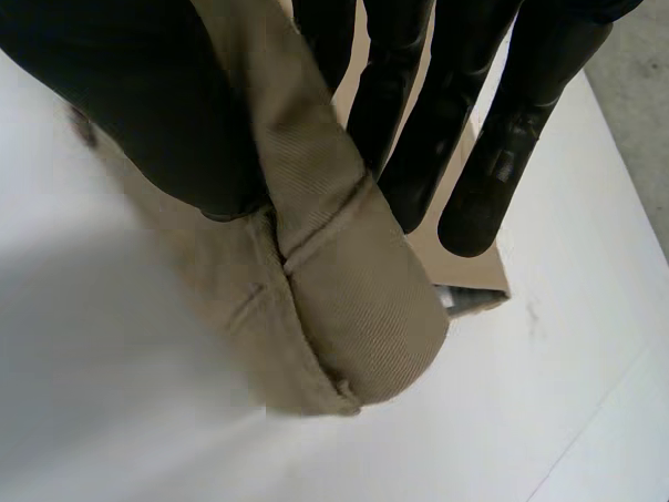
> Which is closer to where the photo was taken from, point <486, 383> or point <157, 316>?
Point <157, 316>.
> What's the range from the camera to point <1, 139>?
19.1 centimetres.
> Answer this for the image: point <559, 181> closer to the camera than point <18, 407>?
No.
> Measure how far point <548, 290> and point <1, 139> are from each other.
42.3 centimetres.
